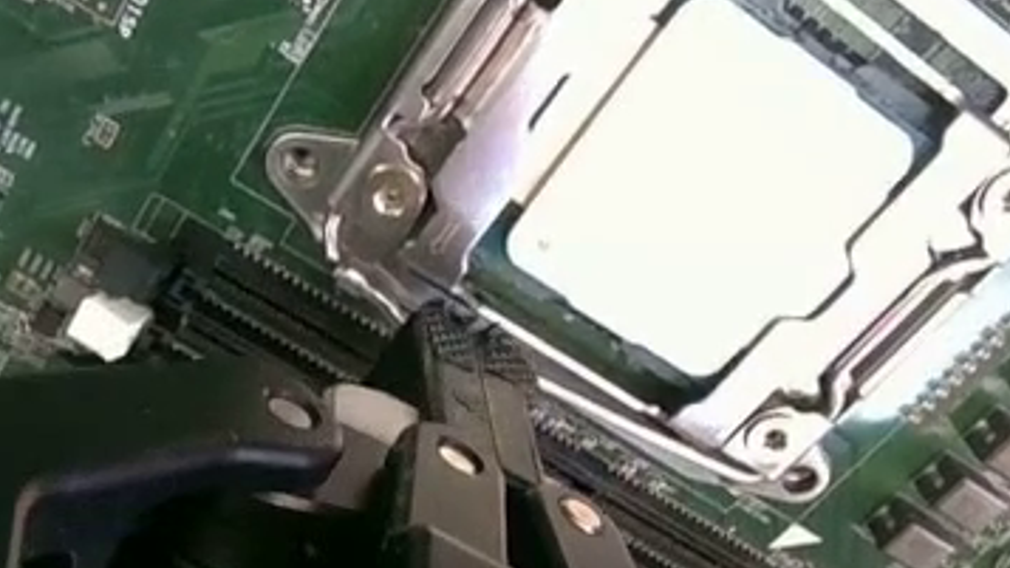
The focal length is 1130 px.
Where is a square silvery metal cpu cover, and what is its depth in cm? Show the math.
Location: (714, 165)
Edge pixels: (616, 333), (818, 64)
Size in the image = √((818 - 616)² + (333 - 64)²) = 336 px
Physical size ≈ 4.3 cm
Depth = focal length · physical size / size in the image = 1130 · 4.3 / 336 = 14.5 cm
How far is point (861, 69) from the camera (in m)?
0.144
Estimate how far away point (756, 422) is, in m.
0.169
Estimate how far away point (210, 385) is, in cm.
10.8
